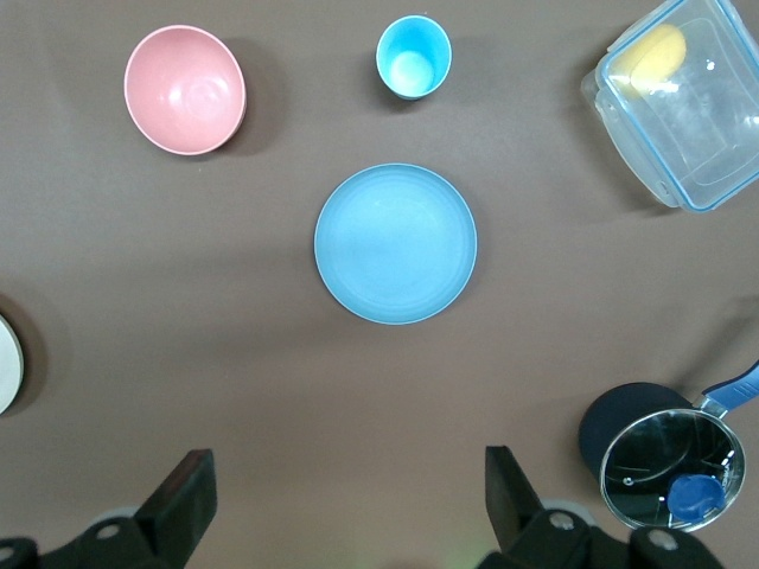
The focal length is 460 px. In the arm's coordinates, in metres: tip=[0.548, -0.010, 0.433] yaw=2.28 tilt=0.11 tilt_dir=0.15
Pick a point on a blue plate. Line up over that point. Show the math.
Blue plate: pixel (396, 234)
Spot straight below the gripper: (390, 261)
Error right in the picture: about 0.007 m
Error up in the picture: about 0.035 m
Picture right, in the arm's axes = (cos(yaw), sin(yaw)) = (cos(2.28), sin(2.28)) = (-0.651, 0.759)
Picture up, in the arm's axes = (-sin(yaw), cos(yaw)) = (-0.759, -0.651)
Move = error right * picture right + error up * picture up = 0.007 * (-0.651, 0.759) + 0.035 * (-0.759, -0.651) = (-0.031, -0.017) m
Target = tip + move = (0.548, -0.010) + (-0.031, -0.017) = (0.517, -0.027) m
Length of the move = sqrt((-0.031)^2 + (-0.017)^2) = 0.035 m
Lined up already (within 0.02 m)? 0.035 >= 0.02, so no
